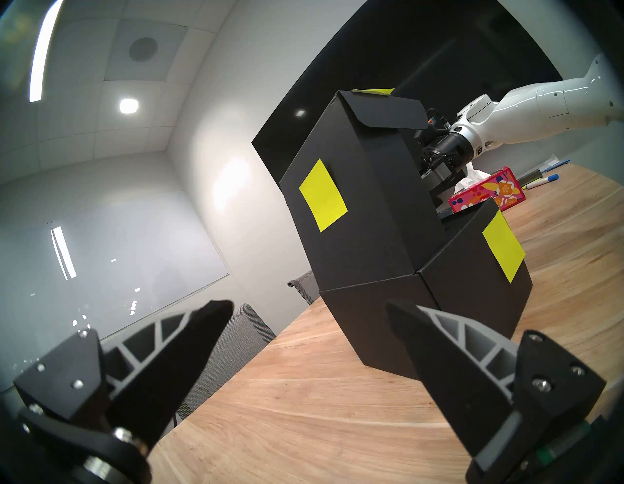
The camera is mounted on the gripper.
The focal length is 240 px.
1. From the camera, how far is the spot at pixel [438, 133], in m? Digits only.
0.421
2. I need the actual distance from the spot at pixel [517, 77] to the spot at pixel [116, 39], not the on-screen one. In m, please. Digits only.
2.540
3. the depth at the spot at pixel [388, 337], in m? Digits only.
0.303
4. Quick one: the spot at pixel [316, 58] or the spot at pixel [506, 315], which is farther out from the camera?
spot at pixel [316, 58]
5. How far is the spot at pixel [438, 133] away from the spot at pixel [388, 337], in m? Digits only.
0.377
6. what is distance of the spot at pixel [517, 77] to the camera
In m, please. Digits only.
0.792
